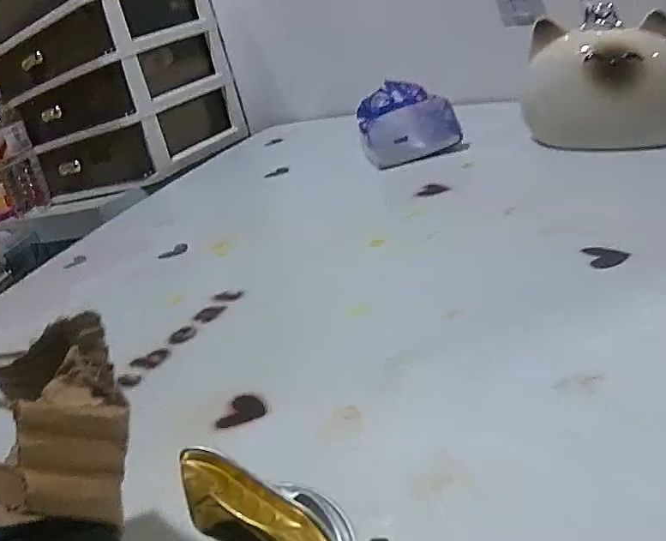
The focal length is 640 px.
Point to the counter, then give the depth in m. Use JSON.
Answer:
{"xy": [489, 316], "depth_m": 0.330}

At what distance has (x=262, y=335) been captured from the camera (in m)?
0.38

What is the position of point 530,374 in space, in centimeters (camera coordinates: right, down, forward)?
(8.9, 4.5, 27.6)

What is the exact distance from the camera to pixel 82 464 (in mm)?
191

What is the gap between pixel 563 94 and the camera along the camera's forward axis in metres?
0.53

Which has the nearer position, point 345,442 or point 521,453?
point 521,453

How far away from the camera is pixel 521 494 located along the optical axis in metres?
0.21

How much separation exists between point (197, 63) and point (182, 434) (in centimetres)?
75.5

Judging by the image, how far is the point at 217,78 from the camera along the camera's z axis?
0.96m

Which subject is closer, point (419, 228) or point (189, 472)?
point (189, 472)

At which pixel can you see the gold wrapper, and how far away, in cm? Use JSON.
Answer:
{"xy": [284, 531], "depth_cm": 12.8}

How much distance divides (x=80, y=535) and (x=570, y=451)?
181 mm

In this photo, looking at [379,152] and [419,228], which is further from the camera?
[379,152]

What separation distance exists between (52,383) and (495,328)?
0.696 ft

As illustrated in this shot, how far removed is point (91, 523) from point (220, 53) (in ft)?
2.90

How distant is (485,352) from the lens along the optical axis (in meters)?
0.30

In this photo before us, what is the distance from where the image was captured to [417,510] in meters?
0.22

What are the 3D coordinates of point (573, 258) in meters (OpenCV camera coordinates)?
(0.143, -0.011, 0.365)

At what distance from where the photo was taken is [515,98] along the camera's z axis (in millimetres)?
762
